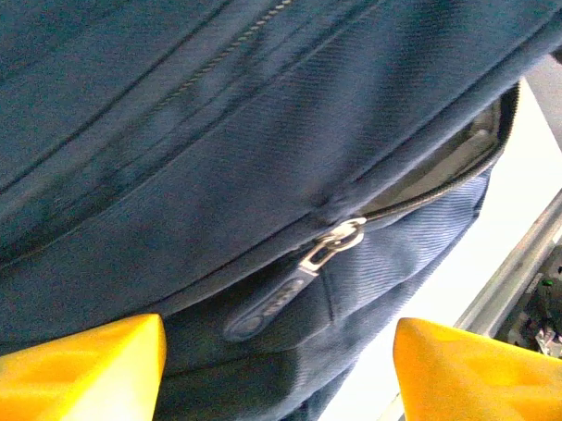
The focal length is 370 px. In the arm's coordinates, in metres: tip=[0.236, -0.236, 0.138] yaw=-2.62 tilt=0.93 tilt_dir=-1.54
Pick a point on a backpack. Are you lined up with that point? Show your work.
Backpack: pixel (248, 159)
Where the gripper would land if it went straight down: (265, 334)
Error right in the picture ≈ -0.018 m
Error up in the picture ≈ 0.039 m
Picture right, in the arm's axes = (cos(yaw), sin(yaw)) = (cos(-2.62), sin(-2.62)) = (-0.867, -0.498)
Picture up, in the arm's axes = (-sin(yaw), cos(yaw)) = (0.498, -0.867)
Move = error right × picture right + error up × picture up = -0.018 × (-0.867, -0.498) + 0.039 × (0.498, -0.867) = (0.035, -0.025) m
Goal = tip + move = (0.236, -0.236) + (0.035, -0.025) = (0.271, -0.261) m
Distance to move = √(0.035² + (-0.025)²) = 0.043 m
Lined up (within 0.02 m)? 0.043 ≥ 0.02, so no
